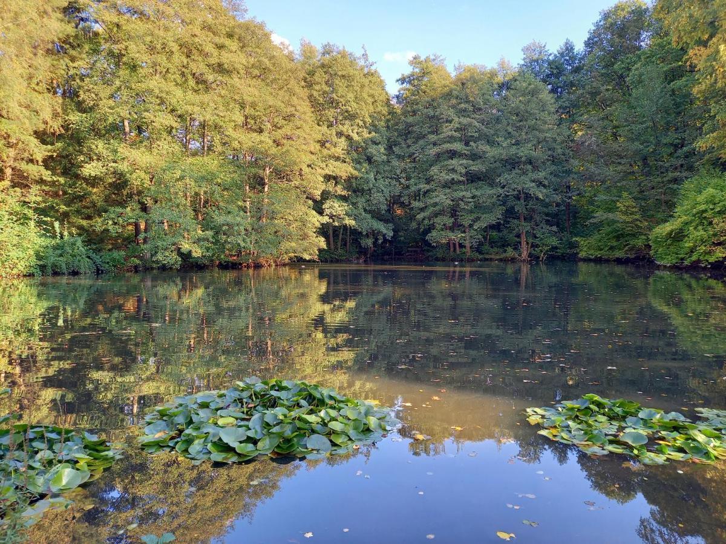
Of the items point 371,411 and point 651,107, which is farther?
point 651,107

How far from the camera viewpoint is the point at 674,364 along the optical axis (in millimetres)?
5883

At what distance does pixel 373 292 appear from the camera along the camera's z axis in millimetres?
13773

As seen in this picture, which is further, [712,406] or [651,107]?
[651,107]

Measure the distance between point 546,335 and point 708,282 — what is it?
1240cm

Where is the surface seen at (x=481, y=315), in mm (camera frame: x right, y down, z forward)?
(2431, 889, 9773)

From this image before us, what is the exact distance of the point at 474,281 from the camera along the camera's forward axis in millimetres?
17453

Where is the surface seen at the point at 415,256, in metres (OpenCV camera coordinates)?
(4.24, -1.23, 38.06)

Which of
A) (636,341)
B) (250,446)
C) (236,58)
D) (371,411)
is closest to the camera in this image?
(250,446)

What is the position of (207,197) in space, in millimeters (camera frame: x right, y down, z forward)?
(-7668, -3648, 23406)

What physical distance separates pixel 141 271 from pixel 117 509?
68.0 feet

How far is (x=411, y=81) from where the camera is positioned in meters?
36.0

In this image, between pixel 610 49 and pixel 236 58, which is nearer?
pixel 236 58

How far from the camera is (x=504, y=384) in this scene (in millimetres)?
5156

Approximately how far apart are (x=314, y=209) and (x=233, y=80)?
11726 millimetres

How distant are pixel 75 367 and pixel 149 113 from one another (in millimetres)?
17356

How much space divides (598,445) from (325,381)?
2.77m

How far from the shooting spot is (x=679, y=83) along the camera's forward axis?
941 inches

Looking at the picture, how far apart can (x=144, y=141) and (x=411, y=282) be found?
13.8 m

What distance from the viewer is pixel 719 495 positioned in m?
2.93

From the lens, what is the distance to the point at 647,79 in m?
25.8

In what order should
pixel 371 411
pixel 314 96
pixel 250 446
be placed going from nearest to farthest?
1. pixel 250 446
2. pixel 371 411
3. pixel 314 96

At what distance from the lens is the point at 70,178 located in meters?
23.0
